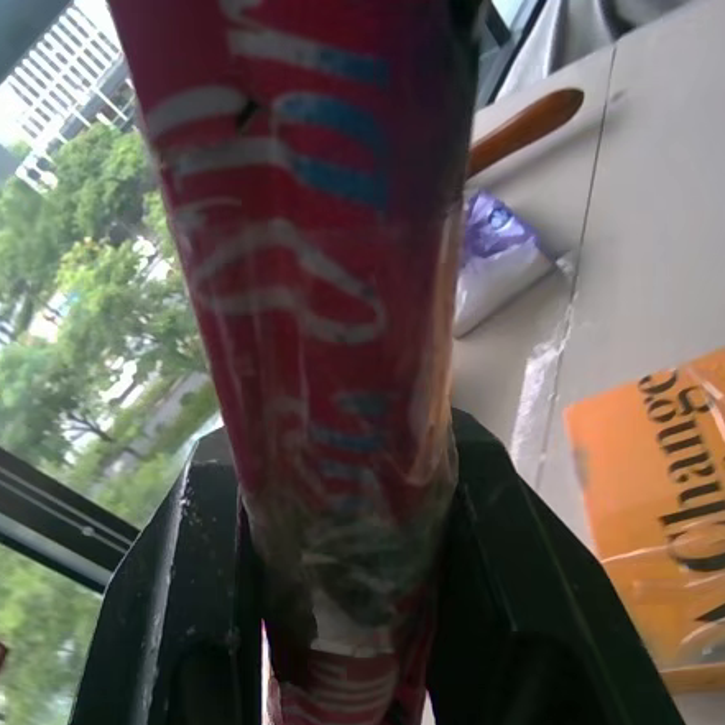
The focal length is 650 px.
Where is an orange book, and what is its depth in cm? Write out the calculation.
Position in the image: (686, 447)
Opposite edges: (679, 367), (679, 691)
Apparent size = 691 - 367 = 324 px
Actual size ≈ 14.1 cm
Distance = focal length · actual size / apparent size = 650 · 14.1 / 324 = 28.3 cm
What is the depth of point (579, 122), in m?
0.514
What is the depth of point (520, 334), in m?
0.407
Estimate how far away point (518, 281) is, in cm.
43.0
